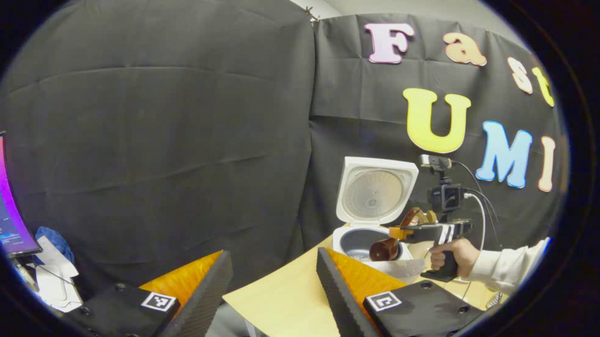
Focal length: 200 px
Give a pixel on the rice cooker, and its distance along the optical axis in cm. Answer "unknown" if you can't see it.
(365, 210), 66.4cm
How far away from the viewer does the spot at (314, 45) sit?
Roughly 112.6cm from the viewpoint.
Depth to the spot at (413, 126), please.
Its depth is about 87.3cm.
